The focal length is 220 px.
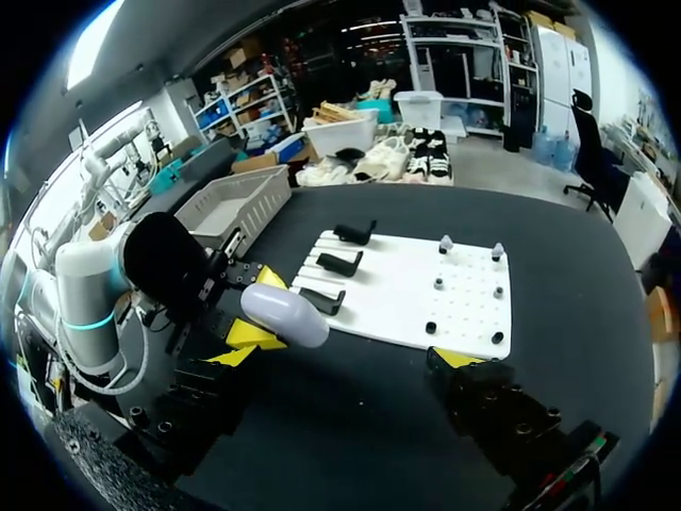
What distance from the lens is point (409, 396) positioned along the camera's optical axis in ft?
0.648

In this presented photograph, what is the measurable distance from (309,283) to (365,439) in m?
0.217

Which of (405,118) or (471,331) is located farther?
(405,118)

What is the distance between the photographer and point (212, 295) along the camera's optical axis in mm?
172

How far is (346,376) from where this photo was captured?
228 millimetres

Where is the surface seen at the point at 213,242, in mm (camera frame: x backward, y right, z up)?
(-383, -258, 49)

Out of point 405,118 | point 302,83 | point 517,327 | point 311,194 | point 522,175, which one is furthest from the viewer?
point 302,83

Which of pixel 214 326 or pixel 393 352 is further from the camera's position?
pixel 393 352

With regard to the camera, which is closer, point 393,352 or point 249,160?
point 393,352

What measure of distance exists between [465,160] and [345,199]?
2222mm

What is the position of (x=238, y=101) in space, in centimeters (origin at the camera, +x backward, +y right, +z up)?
(-268.3, -178.0, 277.4)

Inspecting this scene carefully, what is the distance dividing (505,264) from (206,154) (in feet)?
4.986

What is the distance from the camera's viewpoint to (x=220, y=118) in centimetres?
306.4

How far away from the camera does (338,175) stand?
0.952m

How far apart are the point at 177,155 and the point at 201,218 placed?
10.262 feet

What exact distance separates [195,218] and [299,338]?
66.3 centimetres

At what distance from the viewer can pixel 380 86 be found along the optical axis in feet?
3.844

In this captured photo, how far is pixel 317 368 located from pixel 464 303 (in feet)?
0.621

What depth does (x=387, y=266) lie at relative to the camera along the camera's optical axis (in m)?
0.302

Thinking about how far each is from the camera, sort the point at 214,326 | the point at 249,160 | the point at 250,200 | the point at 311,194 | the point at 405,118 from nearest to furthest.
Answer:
the point at 214,326, the point at 250,200, the point at 311,194, the point at 405,118, the point at 249,160

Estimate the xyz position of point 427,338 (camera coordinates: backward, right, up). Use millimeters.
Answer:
(-227, 90, -78)

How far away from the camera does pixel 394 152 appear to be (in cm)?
90.9

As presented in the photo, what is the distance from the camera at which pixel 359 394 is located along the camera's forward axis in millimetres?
212
